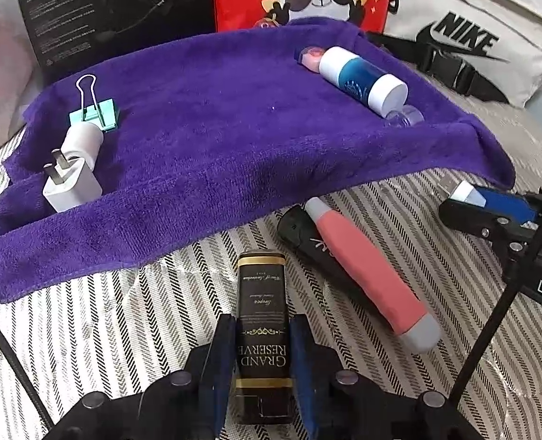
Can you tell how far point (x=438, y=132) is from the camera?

16.1 cm

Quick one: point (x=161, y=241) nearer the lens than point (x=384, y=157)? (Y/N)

Y

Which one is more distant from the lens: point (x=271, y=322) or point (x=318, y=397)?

point (x=271, y=322)

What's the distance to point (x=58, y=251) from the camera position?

11.7 cm

